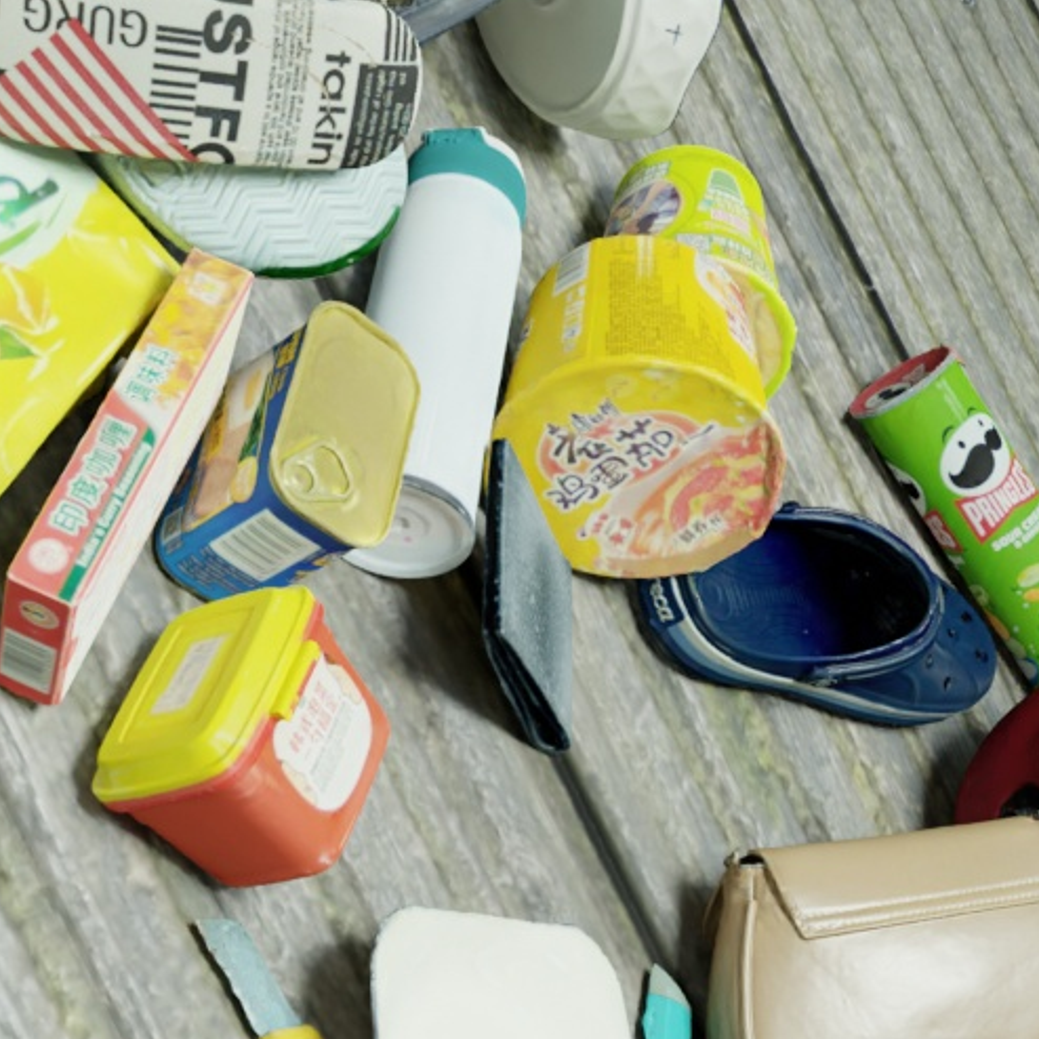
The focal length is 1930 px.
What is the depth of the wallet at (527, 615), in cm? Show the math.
Edges: (499, 439), (555, 753)
True size across the view ≈ 13.8 cm
Size in the image = √((555 − 499)² + (753 − 439)²) = 319 px
Distance = focal length × true size / size in the image = 1930 × 13.8 / 319 = 83.5 cm
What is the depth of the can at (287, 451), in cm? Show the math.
Edges: (351, 306), (206, 601)
True size across the view ≈ 12.8 cm
Size in the image = √((351 − 206)² + (601 − 306)²) = 329 px
Distance = focal length × true size / size in the image = 1930 × 12.8 / 329 = 75.1 cm
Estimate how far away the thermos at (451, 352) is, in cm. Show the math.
Edges: (468, 128), (397, 578)
True size across the view ≈ 20.3 cm
Size in the image = √((468 − 397)² + (578 − 128)²) = 456 px
Distance = focal length × true size / size in the image = 1930 × 20.3 / 456 = 85.9 cm
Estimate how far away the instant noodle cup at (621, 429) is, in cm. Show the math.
Edges: (638, 235), (638, 580)
True size across the view ≈ 16.1 cm
Size in the image = 580 − 235 = 345 px
Distance = focal length × true size / size in the image = 1930 × 16.1 / 345 = 90.1 cm
